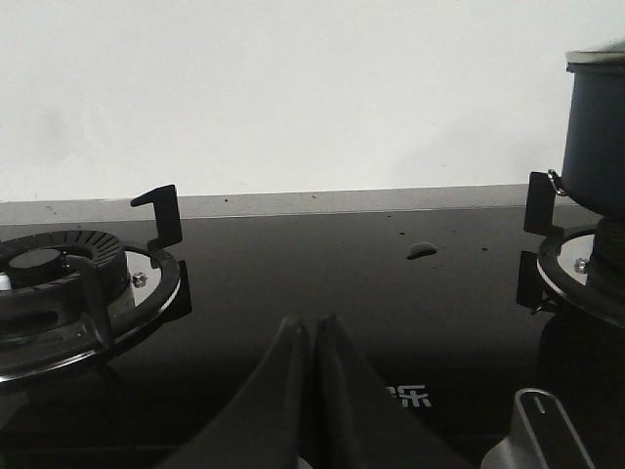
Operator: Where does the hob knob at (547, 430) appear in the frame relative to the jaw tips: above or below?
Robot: Below.
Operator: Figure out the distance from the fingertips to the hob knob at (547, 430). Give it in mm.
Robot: 94mm.
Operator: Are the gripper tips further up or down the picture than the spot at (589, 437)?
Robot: Up.
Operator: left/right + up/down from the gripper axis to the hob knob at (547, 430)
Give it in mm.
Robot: 77mm to the right, then 49mm down.
